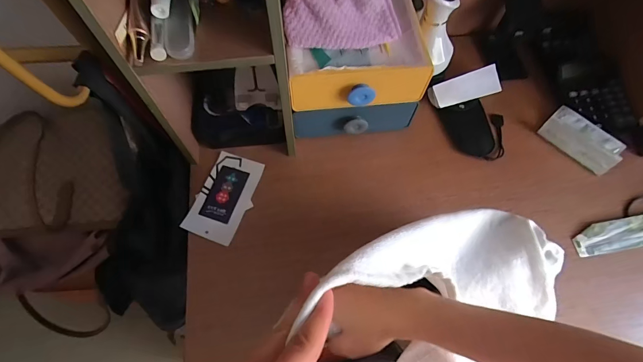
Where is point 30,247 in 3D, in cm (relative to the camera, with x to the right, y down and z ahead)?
(-53.8, 12.4, 63.4)

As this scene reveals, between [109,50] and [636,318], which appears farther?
[636,318]

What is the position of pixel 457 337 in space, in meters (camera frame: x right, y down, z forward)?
(0.109, 0.125, 0.274)

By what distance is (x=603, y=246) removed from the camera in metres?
0.508

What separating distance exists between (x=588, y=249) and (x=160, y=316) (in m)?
0.713

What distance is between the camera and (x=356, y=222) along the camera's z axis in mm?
538

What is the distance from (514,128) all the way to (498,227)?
269 mm

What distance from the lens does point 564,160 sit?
0.559 meters

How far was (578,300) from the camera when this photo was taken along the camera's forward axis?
49.2 cm

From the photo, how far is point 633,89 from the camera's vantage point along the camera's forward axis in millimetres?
630

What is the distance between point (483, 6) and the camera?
64.0 cm

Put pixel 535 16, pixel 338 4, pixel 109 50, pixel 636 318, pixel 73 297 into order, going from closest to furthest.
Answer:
pixel 109 50, pixel 338 4, pixel 636 318, pixel 535 16, pixel 73 297

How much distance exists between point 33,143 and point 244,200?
43.1 centimetres

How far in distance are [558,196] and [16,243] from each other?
36.71 inches

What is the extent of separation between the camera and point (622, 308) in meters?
0.487

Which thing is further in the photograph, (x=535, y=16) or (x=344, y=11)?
(x=535, y=16)

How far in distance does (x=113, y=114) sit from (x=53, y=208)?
12.68 inches

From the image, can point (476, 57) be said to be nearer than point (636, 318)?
No

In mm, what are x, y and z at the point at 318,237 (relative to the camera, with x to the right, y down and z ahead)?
(-5, 87, 529)

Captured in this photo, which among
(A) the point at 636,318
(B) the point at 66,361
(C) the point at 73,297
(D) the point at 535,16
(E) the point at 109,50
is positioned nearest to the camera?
(E) the point at 109,50

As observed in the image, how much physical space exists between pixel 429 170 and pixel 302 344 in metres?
0.435

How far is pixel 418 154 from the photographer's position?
0.564 meters

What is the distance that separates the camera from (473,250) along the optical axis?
14.68 inches
